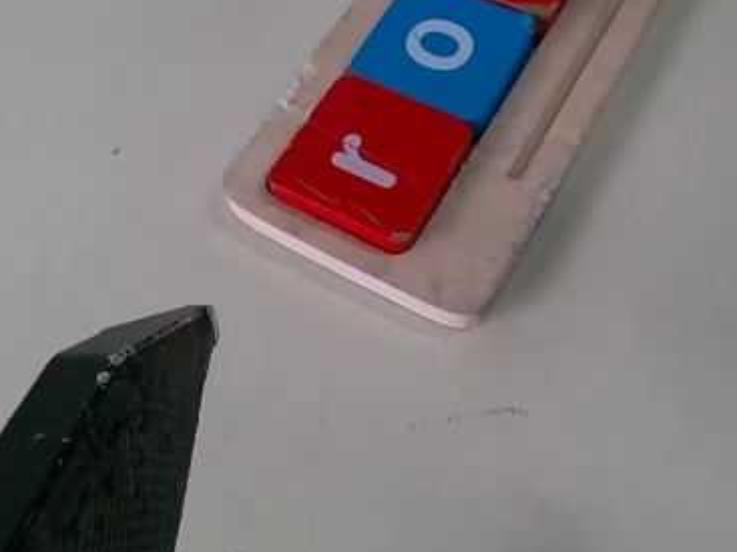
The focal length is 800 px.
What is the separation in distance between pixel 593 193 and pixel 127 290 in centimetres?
9.8

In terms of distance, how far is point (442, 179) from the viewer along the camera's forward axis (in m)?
0.156

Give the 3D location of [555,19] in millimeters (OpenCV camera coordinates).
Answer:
(42, -58, 177)

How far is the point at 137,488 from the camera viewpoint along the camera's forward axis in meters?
0.078

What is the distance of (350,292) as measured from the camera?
0.529ft

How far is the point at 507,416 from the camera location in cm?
15.1

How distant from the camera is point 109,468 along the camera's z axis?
7.2 cm

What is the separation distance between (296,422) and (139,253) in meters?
0.048

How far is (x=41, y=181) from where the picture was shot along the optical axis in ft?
0.557

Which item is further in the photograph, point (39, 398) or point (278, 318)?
point (278, 318)

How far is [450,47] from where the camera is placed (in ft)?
0.554

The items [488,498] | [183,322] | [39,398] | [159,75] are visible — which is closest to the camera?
[39,398]

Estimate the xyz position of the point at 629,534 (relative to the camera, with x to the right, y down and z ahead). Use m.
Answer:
(0.048, 0.047, 0.141)

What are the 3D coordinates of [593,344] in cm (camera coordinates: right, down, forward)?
(4.5, 1.4, 15.7)

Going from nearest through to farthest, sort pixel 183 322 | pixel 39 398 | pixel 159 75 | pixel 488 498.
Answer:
pixel 39 398 → pixel 183 322 → pixel 488 498 → pixel 159 75

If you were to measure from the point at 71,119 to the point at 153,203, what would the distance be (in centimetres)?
2.9

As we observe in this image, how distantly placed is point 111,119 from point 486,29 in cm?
8.4

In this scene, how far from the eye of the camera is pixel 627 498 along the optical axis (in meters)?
0.144

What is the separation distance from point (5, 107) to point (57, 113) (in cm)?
1.2

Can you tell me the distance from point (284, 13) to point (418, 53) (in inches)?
1.57

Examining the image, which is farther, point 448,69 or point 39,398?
point 448,69

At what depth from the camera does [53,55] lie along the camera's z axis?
0.183 meters
